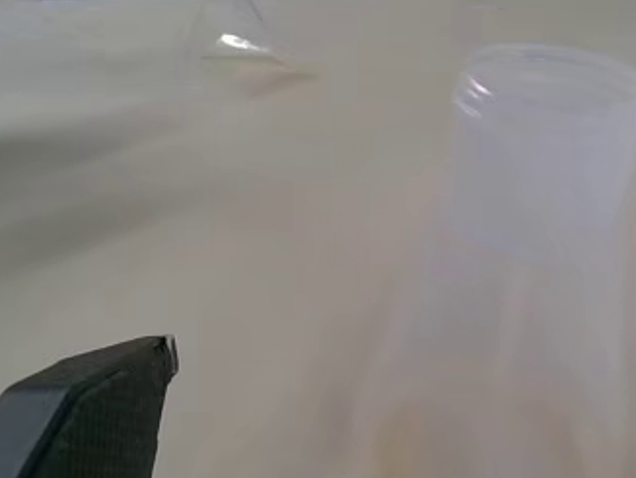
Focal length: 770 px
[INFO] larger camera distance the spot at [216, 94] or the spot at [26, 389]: the spot at [216, 94]
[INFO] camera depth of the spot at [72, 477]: 2.8 inches
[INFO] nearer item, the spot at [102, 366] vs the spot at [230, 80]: the spot at [102, 366]
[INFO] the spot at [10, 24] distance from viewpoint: 25.2 inches
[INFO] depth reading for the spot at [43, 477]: 2.6 inches
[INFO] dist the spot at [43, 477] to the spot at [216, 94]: 18.7 inches
